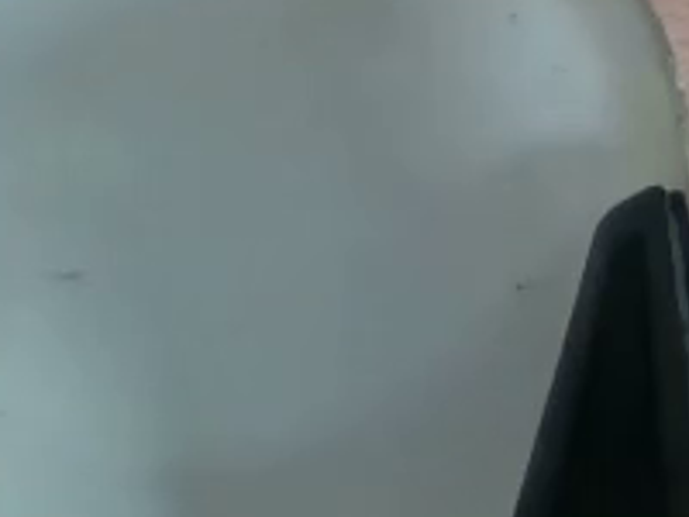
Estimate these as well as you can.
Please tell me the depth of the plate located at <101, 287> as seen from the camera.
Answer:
6.9 inches.
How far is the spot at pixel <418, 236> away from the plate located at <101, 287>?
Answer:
1.9 inches.
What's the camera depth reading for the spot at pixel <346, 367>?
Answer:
6.4 inches.
